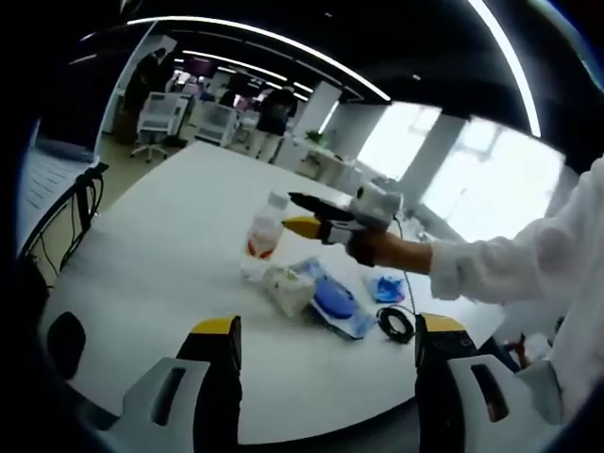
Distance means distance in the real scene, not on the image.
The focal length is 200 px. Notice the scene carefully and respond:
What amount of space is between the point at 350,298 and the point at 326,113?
5738 mm

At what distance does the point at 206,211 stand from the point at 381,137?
426.5 cm

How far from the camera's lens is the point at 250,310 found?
0.989ft

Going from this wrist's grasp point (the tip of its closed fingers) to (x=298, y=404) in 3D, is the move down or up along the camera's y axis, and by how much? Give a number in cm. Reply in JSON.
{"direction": "down", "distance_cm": 18.2}

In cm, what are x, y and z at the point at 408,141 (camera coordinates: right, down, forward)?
(160.7, -172.4, 319.2)

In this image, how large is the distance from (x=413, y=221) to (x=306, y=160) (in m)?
3.646

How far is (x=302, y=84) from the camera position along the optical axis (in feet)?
15.196

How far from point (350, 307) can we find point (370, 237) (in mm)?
171

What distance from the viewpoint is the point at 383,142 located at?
12.327 feet

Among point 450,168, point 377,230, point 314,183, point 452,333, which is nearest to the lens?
point 452,333

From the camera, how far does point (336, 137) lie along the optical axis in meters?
5.466

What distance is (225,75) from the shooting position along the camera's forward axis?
108.78 inches

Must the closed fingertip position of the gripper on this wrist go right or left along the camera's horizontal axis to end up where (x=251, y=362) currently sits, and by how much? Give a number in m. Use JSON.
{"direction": "left", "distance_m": 0.095}

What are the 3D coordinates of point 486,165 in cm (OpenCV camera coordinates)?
(220.9, -91.4, 188.5)

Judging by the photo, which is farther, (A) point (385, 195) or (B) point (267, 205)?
(A) point (385, 195)

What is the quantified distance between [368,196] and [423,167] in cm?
313.6

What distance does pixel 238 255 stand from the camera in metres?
0.392

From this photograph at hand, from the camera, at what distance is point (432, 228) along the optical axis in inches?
98.64

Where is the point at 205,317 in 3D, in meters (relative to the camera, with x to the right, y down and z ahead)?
(-0.174, 0.125, 0.243)

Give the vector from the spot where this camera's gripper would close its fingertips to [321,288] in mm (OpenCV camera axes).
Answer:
(2, 67, 295)

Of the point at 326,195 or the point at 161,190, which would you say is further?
the point at 326,195

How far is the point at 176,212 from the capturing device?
38.0 centimetres

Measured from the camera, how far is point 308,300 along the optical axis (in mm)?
349

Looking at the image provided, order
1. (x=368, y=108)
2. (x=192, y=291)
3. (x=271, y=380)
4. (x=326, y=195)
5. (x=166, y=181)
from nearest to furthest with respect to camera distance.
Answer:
1. (x=271, y=380)
2. (x=192, y=291)
3. (x=166, y=181)
4. (x=326, y=195)
5. (x=368, y=108)

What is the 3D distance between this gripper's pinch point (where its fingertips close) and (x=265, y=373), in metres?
0.188

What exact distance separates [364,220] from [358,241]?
0.121ft

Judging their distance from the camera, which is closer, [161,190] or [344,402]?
[344,402]
